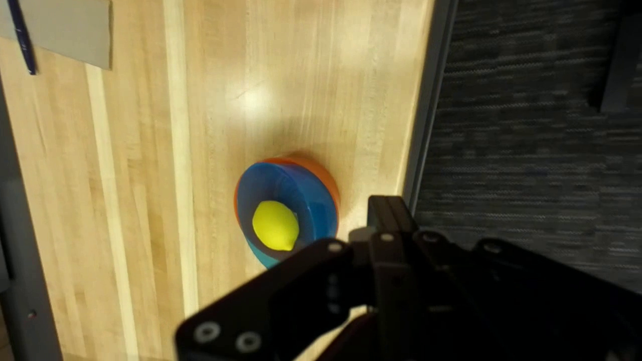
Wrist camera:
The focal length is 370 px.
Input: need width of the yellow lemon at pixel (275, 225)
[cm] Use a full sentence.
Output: To fit around the yellow lemon at pixel (275, 225), the fingers should spread 5.3 centimeters.
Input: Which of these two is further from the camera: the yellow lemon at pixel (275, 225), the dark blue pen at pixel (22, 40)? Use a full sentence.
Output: Between the yellow lemon at pixel (275, 225) and the dark blue pen at pixel (22, 40), the greater distance from the camera belongs to the dark blue pen.
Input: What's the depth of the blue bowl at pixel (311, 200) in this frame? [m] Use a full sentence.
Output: The z-distance from the camera to the blue bowl at pixel (311, 200) is 0.331 meters.
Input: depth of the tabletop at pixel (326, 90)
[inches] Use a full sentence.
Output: Relative to the camera, the tabletop at pixel (326, 90) sits at a depth of 14.8 inches.
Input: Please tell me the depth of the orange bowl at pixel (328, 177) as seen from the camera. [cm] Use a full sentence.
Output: The camera sees the orange bowl at pixel (328, 177) at a depth of 38.6 centimeters.
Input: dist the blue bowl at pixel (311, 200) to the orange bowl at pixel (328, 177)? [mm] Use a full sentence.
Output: The straight-line distance between the blue bowl at pixel (311, 200) and the orange bowl at pixel (328, 177) is 61 millimeters.
